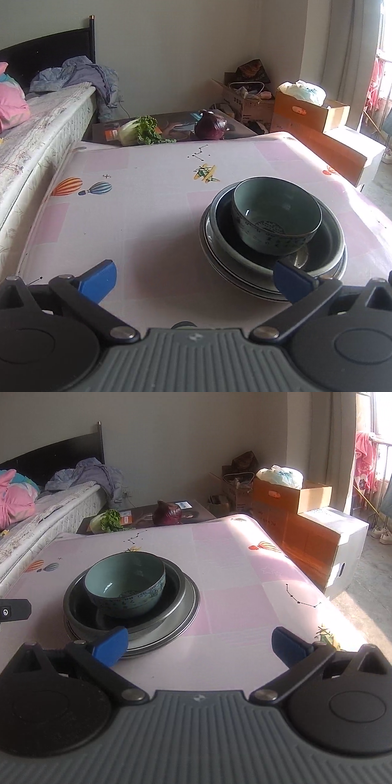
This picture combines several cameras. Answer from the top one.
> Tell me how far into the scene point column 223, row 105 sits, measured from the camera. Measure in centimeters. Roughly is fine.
Around 181 cm.
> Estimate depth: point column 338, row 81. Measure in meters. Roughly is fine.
About 1.31 m from the camera.
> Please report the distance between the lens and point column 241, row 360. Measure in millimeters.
Roughly 48 mm.
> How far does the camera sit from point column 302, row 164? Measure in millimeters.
Somewhere near 530 mm.
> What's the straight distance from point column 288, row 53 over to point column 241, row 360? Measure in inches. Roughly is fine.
That's roughly 72 in.
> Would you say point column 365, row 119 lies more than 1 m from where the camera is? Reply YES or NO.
YES
